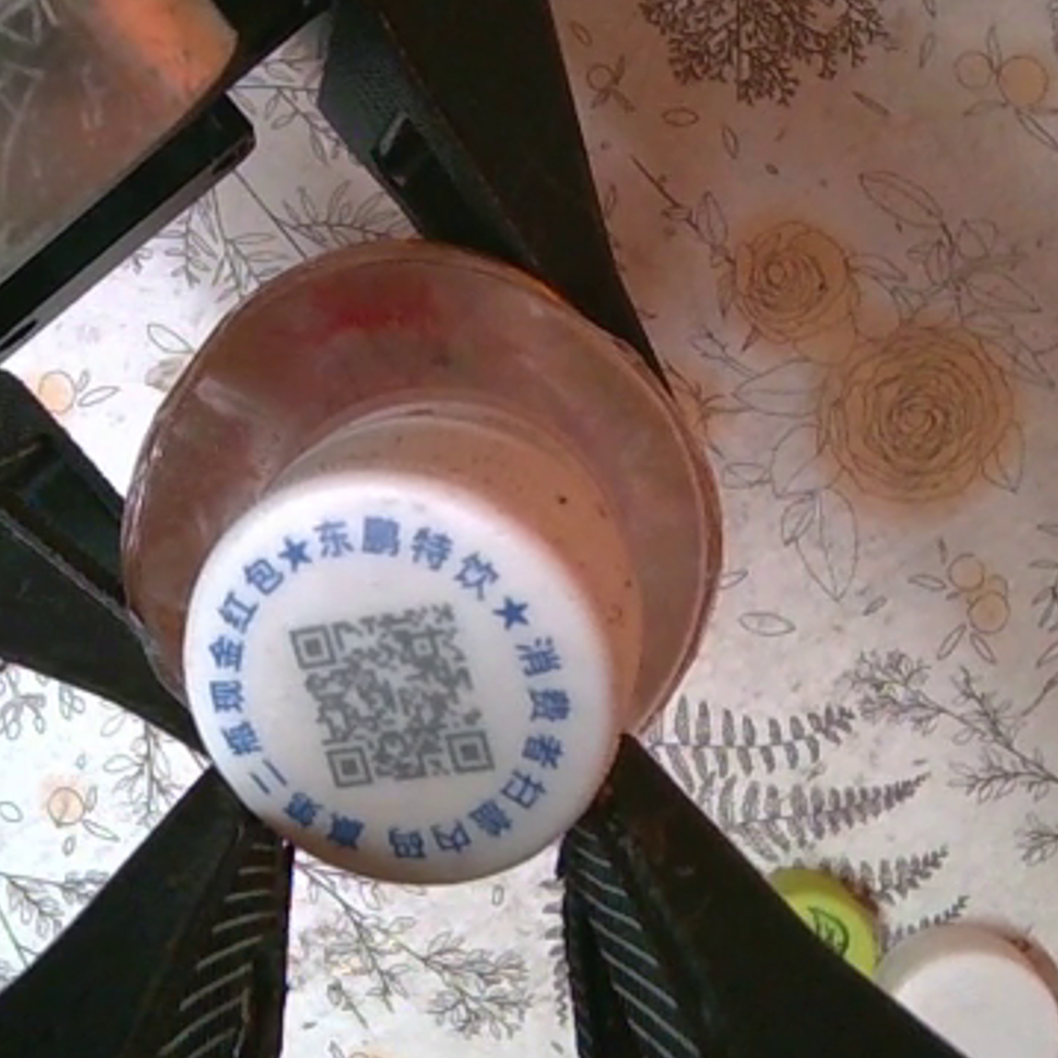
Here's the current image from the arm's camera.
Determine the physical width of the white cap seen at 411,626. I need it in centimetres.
approx. 3.3 cm
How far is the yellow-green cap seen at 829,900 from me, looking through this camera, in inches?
approx. 10.2 in
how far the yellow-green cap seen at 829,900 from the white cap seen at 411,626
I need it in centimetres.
approx. 23.0 cm
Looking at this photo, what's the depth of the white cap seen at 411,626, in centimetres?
approx. 7.5 cm
